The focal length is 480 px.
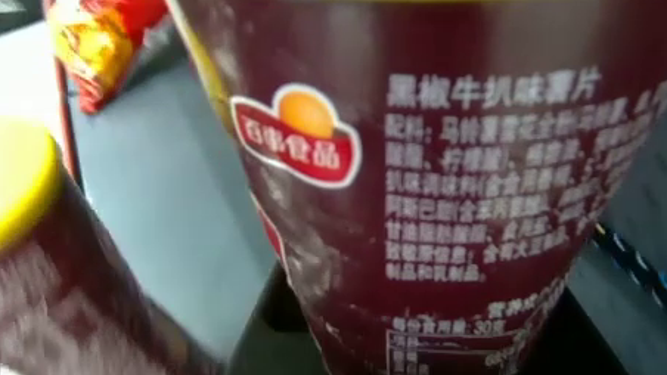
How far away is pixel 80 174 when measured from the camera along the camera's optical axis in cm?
43.8

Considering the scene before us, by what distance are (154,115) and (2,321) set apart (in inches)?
13.49

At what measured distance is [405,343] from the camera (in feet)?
0.21

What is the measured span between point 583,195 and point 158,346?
0.754 ft

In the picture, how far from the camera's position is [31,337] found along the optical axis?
177mm

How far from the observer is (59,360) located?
0.19 meters

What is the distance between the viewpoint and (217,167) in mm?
423

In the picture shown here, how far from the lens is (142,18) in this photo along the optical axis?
0.55 metres

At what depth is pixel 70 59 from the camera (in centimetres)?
51.8

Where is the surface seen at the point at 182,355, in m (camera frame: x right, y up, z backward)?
(-0.078, -0.088, -0.255)

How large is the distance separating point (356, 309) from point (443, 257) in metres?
0.02

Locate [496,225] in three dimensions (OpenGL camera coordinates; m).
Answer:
(0.016, -0.004, -0.047)

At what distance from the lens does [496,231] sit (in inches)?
1.88

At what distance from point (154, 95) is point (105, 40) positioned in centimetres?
8.4

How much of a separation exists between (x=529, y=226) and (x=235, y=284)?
0.31 m

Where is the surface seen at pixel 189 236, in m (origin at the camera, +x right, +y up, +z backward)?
(-0.108, -0.038, -0.375)

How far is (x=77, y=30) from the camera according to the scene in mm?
516

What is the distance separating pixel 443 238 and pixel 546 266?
0.049 ft
